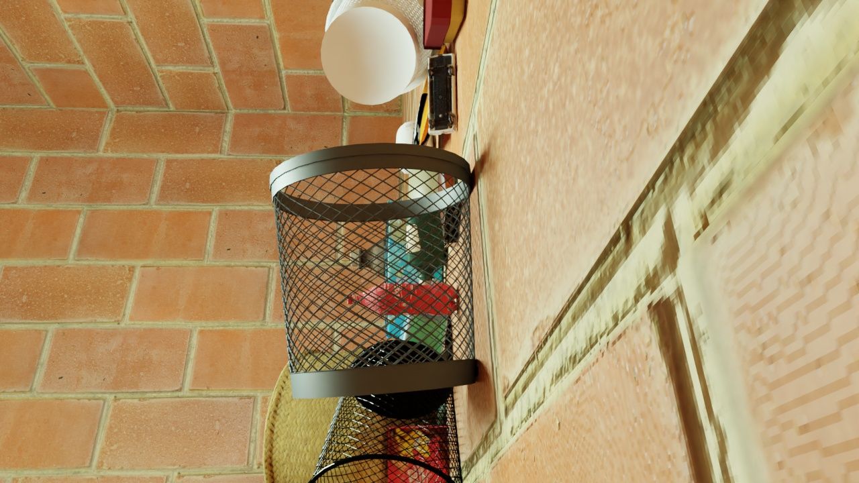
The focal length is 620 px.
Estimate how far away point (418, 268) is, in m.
0.990
